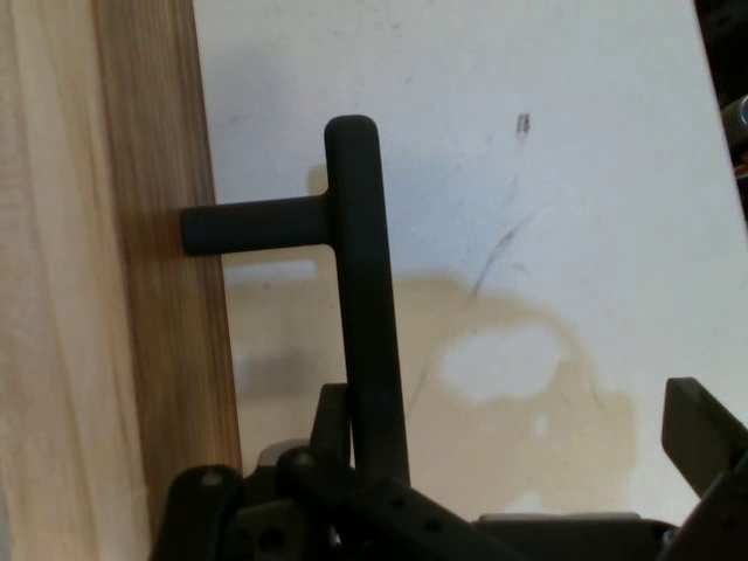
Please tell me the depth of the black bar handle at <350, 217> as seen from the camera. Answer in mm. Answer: 190
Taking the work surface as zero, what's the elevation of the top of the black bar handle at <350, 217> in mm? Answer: 70
